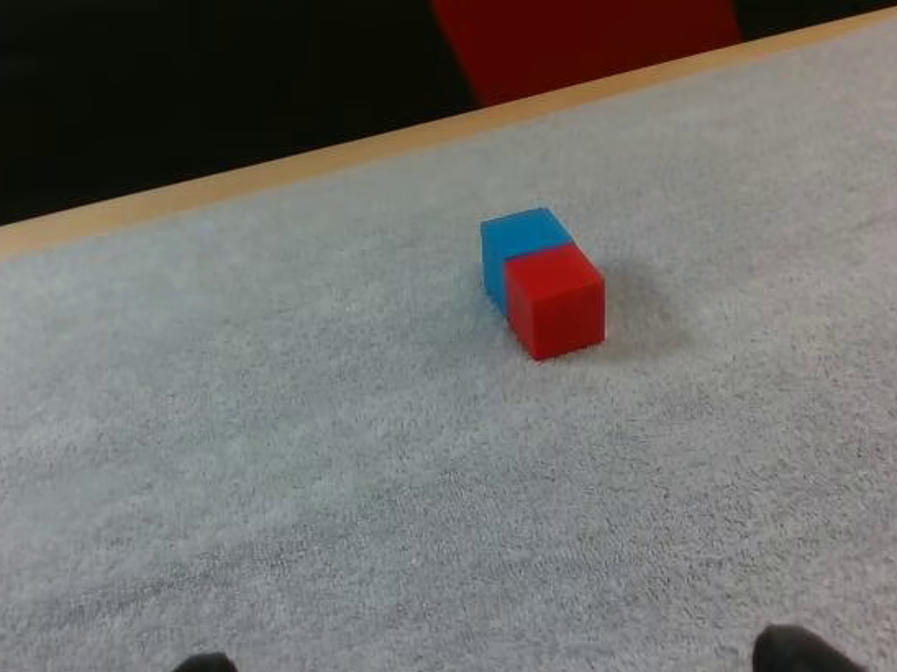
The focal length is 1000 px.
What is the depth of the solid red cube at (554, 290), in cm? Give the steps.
True span ~ 5.3 cm
Opposite edges: (544, 251), (570, 351)
Span in pixels = sqrt((570 - 544)**2 + (351 - 251)**2) = 103 px
Depth = focal length * true span / span in pixels = 1000 * 5.3 / 103 = 51.5 cm
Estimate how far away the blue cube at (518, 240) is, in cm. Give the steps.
True span ~ 5.2 cm
Opposite edges: (483, 281), (547, 209)
Span in pixels = sqrt((547 - 483)**2 + (281 - 209)**2) = 96 px
Depth = focal length * true span / span in pixels = 1000 * 5.2 / 96 = 54.2 cm
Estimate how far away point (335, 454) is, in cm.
47.7
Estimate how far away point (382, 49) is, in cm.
101.0
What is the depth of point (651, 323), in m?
0.530
